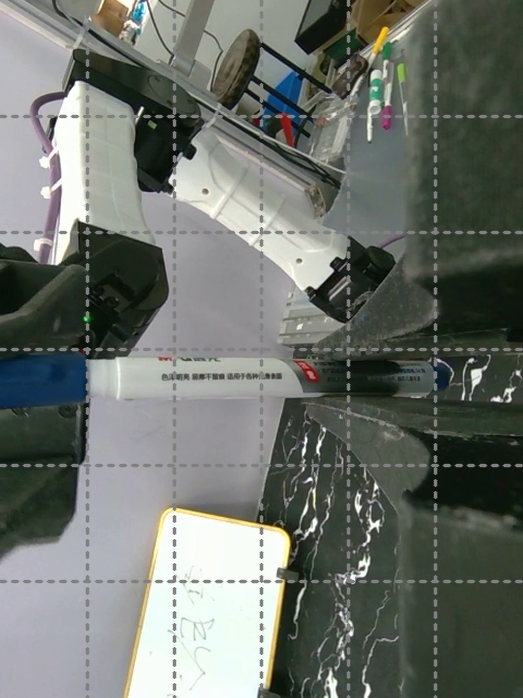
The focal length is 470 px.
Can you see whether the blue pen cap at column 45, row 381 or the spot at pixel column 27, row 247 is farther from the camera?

spot at pixel column 27, row 247

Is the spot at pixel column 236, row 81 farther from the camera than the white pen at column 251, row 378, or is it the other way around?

spot at pixel column 236, row 81

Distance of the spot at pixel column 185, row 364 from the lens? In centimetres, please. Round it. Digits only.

11

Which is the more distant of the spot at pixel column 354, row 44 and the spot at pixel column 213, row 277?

spot at pixel column 354, row 44

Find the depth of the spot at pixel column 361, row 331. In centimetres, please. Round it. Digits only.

10

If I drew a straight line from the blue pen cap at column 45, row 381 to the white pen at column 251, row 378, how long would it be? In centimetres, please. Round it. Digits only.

5

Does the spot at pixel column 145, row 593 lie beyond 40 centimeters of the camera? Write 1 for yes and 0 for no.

1

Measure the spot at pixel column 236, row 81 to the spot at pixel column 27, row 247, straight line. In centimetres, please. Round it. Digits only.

154

